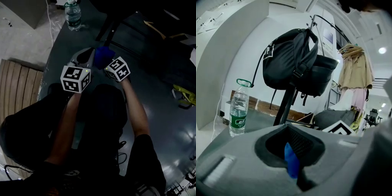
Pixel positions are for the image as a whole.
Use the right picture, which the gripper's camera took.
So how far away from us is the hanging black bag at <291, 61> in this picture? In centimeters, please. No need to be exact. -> The hanging black bag at <291, 61> sits about 21 cm away.
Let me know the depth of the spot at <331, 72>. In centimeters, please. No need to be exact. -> The depth is 27 cm.
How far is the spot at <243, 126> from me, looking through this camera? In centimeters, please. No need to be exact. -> It's about 22 cm away.
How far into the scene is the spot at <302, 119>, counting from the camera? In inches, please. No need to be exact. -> 35 in.
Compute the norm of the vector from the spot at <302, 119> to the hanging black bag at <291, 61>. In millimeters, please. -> Estimated: 848 mm.
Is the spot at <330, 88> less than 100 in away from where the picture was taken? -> Yes.
